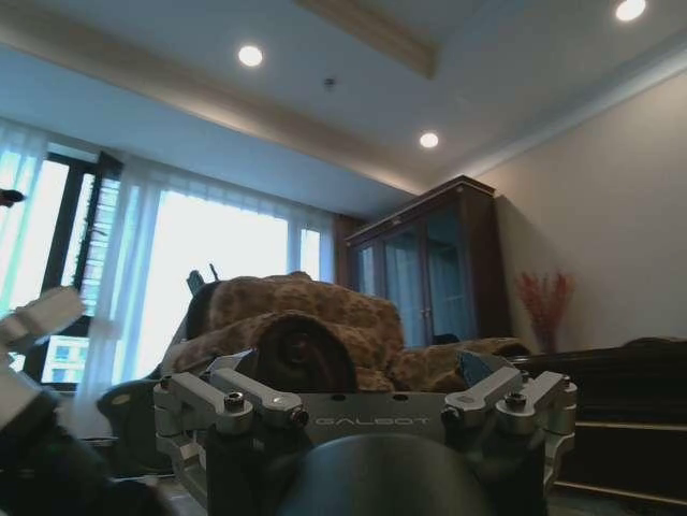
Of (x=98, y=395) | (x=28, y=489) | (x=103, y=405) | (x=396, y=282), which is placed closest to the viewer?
(x=28, y=489)

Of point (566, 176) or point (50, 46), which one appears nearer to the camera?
point (50, 46)

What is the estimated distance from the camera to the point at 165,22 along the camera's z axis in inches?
96.99

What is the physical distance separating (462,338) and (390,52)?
200.8cm

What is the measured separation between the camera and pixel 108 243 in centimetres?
328.6

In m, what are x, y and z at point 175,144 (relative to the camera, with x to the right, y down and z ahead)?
(-1.303, -0.947, 3.336)

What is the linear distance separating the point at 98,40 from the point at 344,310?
232.5cm

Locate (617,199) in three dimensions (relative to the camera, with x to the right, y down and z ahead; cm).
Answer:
(181.3, -42.1, 272.6)

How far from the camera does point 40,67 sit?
8.195 ft

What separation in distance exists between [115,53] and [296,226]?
7.218 feet

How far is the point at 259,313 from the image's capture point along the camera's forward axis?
170.9 centimetres

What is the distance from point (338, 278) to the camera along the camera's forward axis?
433.4cm

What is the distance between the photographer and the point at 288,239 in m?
4.298

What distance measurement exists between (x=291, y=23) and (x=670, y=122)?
2378 millimetres

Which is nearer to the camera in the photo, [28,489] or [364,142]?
[28,489]

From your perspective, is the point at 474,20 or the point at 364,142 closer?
the point at 474,20

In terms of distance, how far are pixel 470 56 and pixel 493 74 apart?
10.04 inches

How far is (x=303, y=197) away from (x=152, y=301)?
1.727m

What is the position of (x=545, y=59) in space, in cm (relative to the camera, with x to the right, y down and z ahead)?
(136.2, -135.0, 275.8)

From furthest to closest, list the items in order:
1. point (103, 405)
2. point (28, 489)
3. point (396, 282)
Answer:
point (396, 282), point (103, 405), point (28, 489)

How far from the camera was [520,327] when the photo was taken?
10.303 ft

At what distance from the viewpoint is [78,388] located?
2939 millimetres

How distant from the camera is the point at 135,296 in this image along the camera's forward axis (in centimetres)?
329.5
